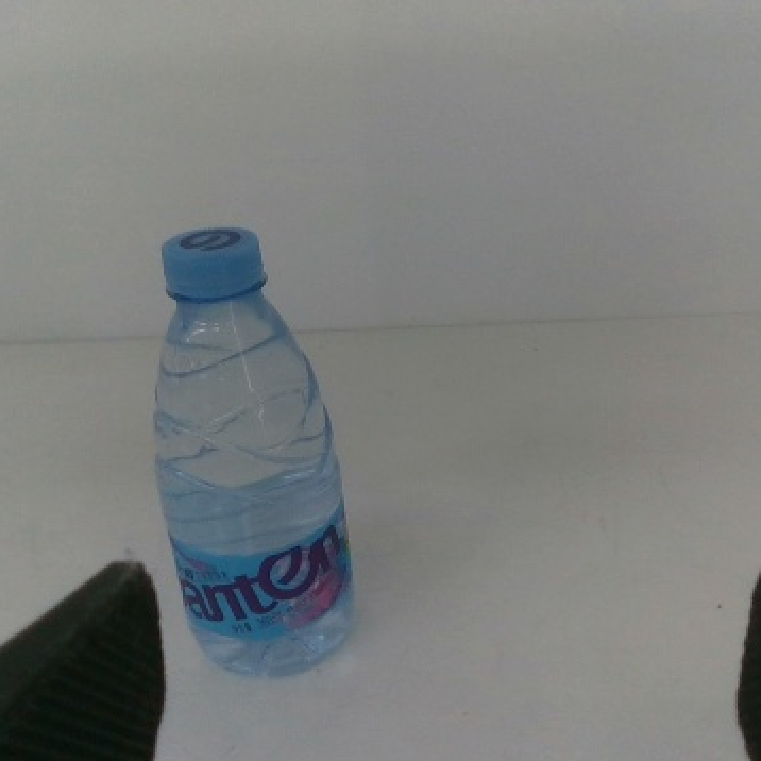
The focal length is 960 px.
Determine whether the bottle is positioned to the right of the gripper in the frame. nope
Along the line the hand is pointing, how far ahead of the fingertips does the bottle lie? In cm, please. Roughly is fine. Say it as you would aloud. nineteen centimetres
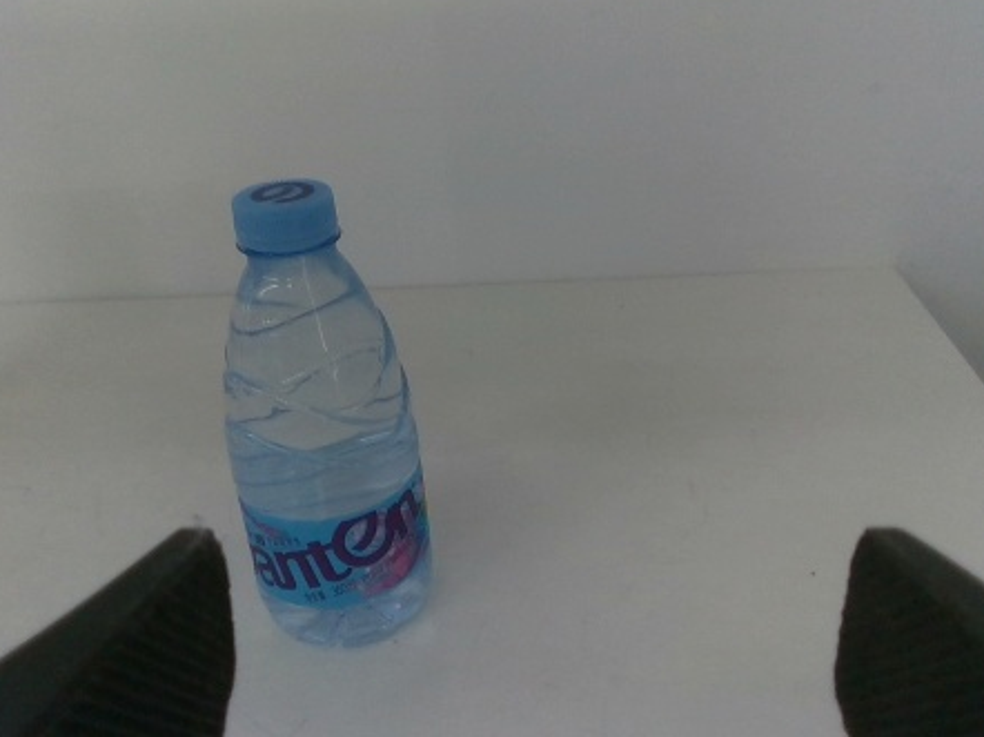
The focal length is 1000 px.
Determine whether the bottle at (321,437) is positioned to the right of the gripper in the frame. nope
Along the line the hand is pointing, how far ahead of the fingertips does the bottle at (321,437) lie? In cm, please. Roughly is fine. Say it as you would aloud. nineteen centimetres
